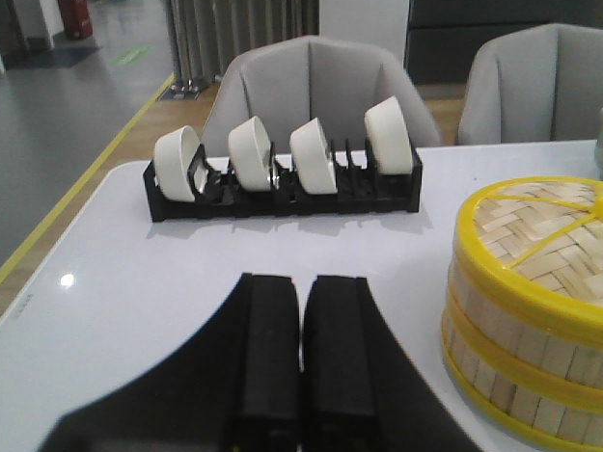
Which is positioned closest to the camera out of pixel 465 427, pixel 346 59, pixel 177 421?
pixel 177 421

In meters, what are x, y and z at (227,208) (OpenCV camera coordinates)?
(-0.112, -0.026, 0.710)

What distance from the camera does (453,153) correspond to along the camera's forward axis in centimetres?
87.6

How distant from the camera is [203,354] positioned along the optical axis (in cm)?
8.3

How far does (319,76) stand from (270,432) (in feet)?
3.243

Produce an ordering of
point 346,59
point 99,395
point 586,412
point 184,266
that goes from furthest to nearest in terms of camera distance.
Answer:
point 346,59
point 184,266
point 99,395
point 586,412

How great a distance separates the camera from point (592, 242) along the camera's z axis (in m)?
0.366

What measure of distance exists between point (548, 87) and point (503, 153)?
28.5 cm

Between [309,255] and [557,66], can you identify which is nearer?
[309,255]

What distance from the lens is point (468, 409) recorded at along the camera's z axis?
17.02 inches

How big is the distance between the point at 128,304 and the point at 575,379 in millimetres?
456

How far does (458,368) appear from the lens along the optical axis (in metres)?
0.445

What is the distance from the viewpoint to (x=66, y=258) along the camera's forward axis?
0.645 meters

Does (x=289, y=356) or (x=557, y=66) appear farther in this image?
(x=557, y=66)

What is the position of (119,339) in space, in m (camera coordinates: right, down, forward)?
(-0.195, 0.121, 0.517)

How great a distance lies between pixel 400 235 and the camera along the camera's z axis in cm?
66.2

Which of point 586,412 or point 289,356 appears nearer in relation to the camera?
point 289,356

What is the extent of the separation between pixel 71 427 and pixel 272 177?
66.6 centimetres

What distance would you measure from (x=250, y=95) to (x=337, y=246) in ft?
1.537

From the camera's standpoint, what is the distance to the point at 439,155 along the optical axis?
0.870 meters

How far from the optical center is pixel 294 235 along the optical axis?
0.672m

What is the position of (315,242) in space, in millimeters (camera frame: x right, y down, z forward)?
(20, 23, 657)

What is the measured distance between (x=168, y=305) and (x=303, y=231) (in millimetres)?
214
